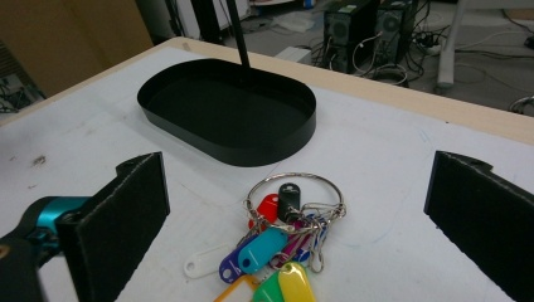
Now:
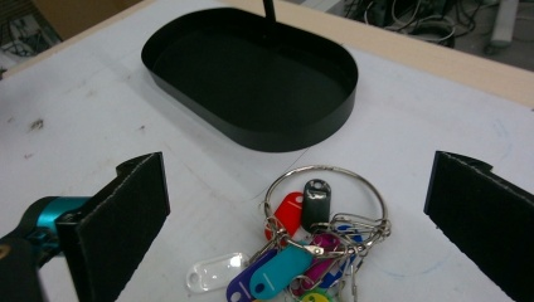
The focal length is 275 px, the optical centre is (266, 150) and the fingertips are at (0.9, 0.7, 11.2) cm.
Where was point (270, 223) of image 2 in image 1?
[252, 214]
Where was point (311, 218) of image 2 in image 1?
[285, 210]
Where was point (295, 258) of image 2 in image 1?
[273, 238]
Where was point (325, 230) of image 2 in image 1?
[296, 217]
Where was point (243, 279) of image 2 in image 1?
[232, 258]
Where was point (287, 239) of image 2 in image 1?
[266, 224]
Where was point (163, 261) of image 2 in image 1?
[162, 257]
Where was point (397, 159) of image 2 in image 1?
[351, 163]
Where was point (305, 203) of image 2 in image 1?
[280, 201]
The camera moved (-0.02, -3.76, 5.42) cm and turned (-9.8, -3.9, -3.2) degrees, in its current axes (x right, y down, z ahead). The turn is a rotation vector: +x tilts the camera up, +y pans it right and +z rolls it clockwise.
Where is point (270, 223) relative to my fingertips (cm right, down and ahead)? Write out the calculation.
In image 1: (252, 214)
Lens distortion: small
Without the rotation = (252, 214) rotated by (9.8, 3.9, 3.2) degrees = (269, 165)
Disparity in y = 165 − 223 = -58 px
Pixels from centre = 165 − 150 = 15 px
Depth = (focal length × move down − pixels from centre × move ahead) ÷ disparity = (275 × (-3.76) − 15 × 5.42) ÷ (-58) = (-1034 − 81.3) ÷ (-58) = -1115.3 ÷ (-58) = 19.2 cm
Right of the camera = (x − centre x) × depth ÷ focal length = (270 − 266) × 19.2 ÷ 275 = 0.3 cm
Down from the camera = (y − centre y) × depth ÷ focal length = (223 − 150) × 19.2 ÷ 275 = 5.1 cm
From the fingertips = (right, down, depth) − fingertips = (0.3, 5.1, 19.2) − (0.9, 0.7, 11.2) = (-0.6, 4.4, 8.0) cm
Between the fingers? no
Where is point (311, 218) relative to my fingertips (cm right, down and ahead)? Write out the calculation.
In image 1: (285, 210)
Lens distortion: small
Without the rotation = (285, 210) rotated by (9.8, 3.9, 3.2) degrees = (301, 164)
Disparity in y = 164 − 218 = -54 px
Pixels from centre = 164 − 150 = 14 px
Depth = (focal length × move down − pixels from centre × move ahead) ÷ disparity = (275 × (-3.76) − 14 × 5.42) ÷ (-54) = (-1034 − 75.88) ÷ (-54) = -1109.88 ÷ (-54) = 20.6 cm
Right of the camera = (x − centre x) × depth ÷ focal length = (311 − 266) × 20.6 ÷ 275 = 3.4 cm
Down from the camera = (y − centre y) × depth ÷ focal length = (218 − 150) × 20.6 ÷ 275 = 5.1 cm
From the fingertips = (right, down, depth) − fingertips = (3.4, 5.1, 20.6) − (0.9, 0.7, 11.2) = (2.5, 4.4, 9.4) cm
Between the fingers? no
